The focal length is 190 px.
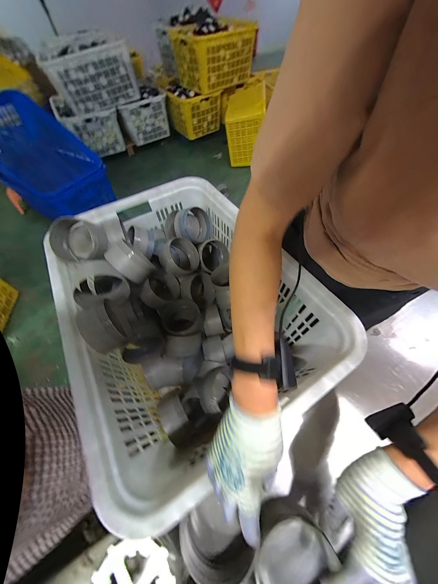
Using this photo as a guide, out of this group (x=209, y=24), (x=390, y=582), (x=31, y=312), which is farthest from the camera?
(x=209, y=24)

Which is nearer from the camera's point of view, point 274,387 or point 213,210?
point 274,387

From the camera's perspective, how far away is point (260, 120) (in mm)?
1758

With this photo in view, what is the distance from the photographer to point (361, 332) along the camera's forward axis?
408 millimetres

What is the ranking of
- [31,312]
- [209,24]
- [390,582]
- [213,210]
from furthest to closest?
1. [209,24]
2. [31,312]
3. [213,210]
4. [390,582]

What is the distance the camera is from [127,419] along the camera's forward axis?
1.431 ft

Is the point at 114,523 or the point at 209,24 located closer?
the point at 114,523

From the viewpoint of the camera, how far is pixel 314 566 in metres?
0.33

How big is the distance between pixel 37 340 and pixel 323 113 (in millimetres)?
1802

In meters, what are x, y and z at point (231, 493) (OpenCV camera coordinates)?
(0.015, 0.238, 0.223)

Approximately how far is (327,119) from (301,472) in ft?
1.89

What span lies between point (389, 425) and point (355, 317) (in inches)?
7.69

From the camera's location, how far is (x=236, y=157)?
205.1 cm

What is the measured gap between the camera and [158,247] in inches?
28.05

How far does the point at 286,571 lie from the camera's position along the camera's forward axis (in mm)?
333

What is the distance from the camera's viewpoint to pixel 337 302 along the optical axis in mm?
442

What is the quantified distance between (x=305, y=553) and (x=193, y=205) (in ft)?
3.31

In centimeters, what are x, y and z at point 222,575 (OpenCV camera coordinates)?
(0.6, 46.6, 31.1)

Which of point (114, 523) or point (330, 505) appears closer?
point (114, 523)

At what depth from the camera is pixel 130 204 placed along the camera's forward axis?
27.46 inches

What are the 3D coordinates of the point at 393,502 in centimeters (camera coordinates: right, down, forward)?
(23.9, 28.9, 26.0)

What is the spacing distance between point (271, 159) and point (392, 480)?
445 millimetres
